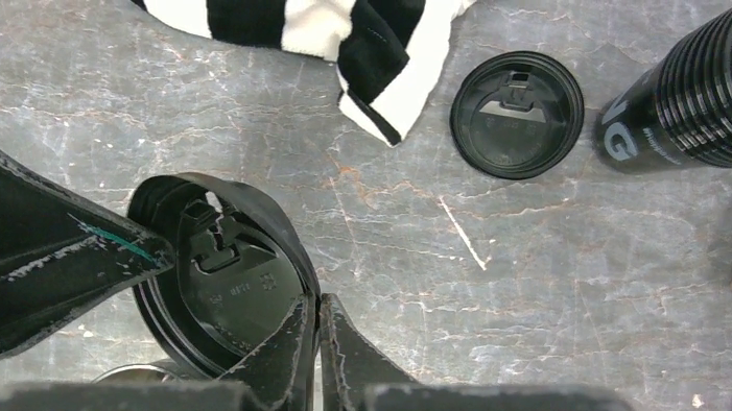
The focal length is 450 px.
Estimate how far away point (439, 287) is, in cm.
36.2
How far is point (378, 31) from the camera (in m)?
0.322
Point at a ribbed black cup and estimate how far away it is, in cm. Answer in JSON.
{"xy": [685, 120], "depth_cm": 25.5}
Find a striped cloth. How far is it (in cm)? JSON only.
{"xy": [384, 37], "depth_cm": 32.2}
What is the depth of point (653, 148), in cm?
29.4
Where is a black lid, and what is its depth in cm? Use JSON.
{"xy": [517, 110], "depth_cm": 33.8}
